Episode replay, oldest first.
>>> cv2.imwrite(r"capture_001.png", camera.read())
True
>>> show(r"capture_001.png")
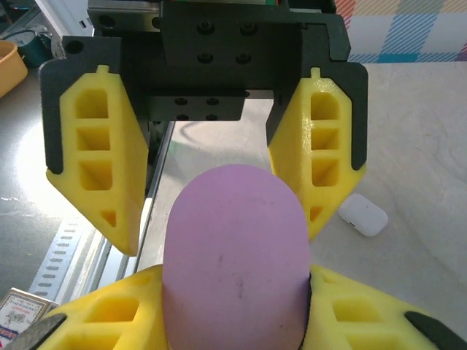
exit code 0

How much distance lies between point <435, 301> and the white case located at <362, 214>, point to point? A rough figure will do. Roughly 12 centimetres
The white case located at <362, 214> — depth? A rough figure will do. Roughly 38 centimetres
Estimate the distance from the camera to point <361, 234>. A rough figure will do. Roughly 38 centimetres
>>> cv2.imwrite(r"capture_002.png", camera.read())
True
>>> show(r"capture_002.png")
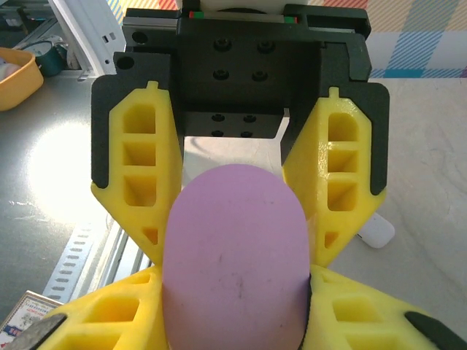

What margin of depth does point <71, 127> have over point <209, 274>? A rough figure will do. Roughly 51 centimetres
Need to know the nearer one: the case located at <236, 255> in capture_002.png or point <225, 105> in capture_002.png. The case located at <236, 255> in capture_002.png
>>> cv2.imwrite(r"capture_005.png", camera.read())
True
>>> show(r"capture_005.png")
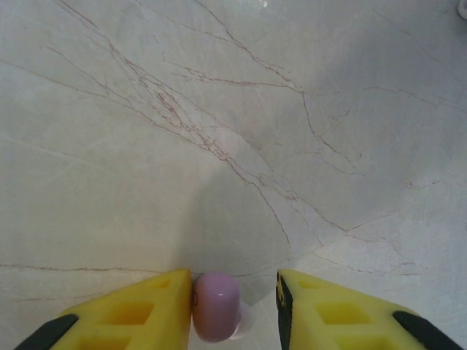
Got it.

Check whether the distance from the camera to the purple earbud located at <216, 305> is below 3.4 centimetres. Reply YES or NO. NO
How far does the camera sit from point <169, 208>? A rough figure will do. Roughly 9 centimetres
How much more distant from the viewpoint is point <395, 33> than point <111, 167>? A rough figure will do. Roughly 4 centimetres
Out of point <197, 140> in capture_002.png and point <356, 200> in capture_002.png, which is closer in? Point <356, 200> in capture_002.png
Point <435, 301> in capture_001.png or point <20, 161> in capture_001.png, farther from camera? Point <20, 161> in capture_001.png
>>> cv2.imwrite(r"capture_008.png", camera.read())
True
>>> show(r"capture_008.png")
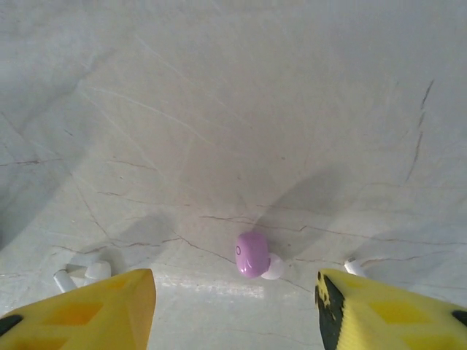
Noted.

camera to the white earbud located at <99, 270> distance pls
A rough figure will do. Roughly 14 centimetres
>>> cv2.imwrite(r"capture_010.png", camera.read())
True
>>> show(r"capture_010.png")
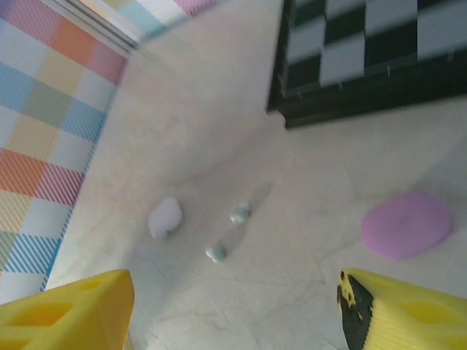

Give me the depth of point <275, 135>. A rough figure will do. Roughly 34 centimetres
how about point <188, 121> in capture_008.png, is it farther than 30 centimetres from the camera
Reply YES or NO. NO
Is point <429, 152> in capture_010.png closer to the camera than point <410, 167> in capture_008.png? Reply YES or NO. NO
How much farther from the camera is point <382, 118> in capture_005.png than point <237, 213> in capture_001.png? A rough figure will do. 4 centimetres
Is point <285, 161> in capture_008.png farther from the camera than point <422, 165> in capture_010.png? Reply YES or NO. NO
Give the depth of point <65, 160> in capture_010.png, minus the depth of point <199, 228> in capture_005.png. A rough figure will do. 62 centimetres
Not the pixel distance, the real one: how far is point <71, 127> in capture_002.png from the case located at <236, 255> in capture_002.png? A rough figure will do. Roughly 62 centimetres
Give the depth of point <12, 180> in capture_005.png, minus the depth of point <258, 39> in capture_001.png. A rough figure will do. -4 centimetres
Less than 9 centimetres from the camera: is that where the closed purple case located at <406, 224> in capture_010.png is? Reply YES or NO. NO
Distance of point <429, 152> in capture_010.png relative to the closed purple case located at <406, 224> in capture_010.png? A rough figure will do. Roughly 7 centimetres
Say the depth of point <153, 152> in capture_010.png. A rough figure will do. Roughly 51 centimetres
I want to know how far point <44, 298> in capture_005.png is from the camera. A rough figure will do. Roughly 7 centimetres
